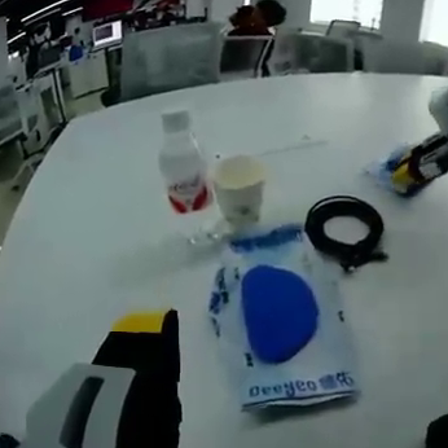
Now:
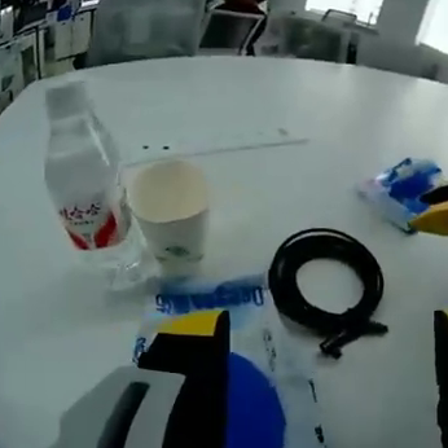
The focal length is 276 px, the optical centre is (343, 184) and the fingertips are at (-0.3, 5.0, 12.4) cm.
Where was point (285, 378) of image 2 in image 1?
[318, 284]
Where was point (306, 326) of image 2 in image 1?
[331, 255]
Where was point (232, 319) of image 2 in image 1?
[282, 250]
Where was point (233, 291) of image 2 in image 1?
[282, 234]
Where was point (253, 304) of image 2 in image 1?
[295, 241]
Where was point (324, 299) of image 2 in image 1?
[342, 236]
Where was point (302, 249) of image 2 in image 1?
[326, 210]
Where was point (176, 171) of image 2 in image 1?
[242, 160]
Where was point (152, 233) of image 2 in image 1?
[227, 201]
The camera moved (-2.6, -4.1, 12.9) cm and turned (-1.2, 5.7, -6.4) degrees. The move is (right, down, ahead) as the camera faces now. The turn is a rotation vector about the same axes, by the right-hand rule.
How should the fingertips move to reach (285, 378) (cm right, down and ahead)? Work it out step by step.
Match in image 1: (318, 284)
Lens distortion: too large to triangulate
Depth ≈ 16.0 cm
Right of the camera ≈ -4.2 cm
Down from the camera ≈ 14.1 cm
Offset = (right, down, depth) - fingertips = (-4.2, 14.1, 16.0) - (-0.3, 5.0, 12.4) = (-3.9, 9.1, 3.6) cm
Is that point where the fingertips would close? no
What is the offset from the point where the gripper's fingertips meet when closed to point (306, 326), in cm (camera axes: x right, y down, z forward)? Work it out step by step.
Match in image 1: (331, 255)
Lens distortion: too large to triangulate
Depth ≈ 20.8 cm
Right of the camera ≈ -3.1 cm
Down from the camera ≈ 12.0 cm
Offset = (right, down, depth) - fingertips = (-3.1, 12.0, 20.8) - (-0.3, 5.0, 12.4) = (-2.8, 7.0, 8.4) cm
Is that point where the fingertips would close? no
